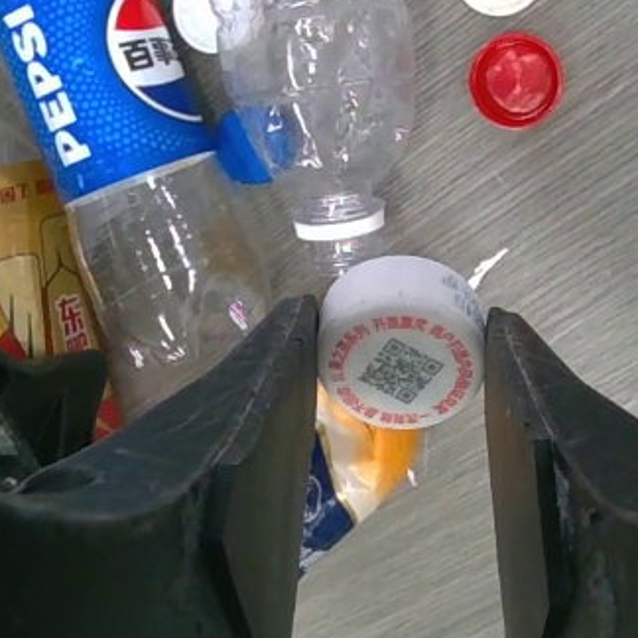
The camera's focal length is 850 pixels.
For my lab report, what is the width of the red cap at pixel (512,71)?
a) 32 millimeters
b) 107 millimeters
c) 58 millimeters
Answer:
a
How do the white bottle cap at pixel (402,321) and the red cap at pixel (512,71) compare, which is closer to the camera?
a) the red cap
b) the white bottle cap
Answer:
b
If I drew a straight line from the white bottle cap at pixel (402,321) to the red cap at pixel (512,71), how long would it be?
a) 327 millimeters
b) 598 millimeters
c) 179 millimeters
d) 1093 millimeters
Answer:
c
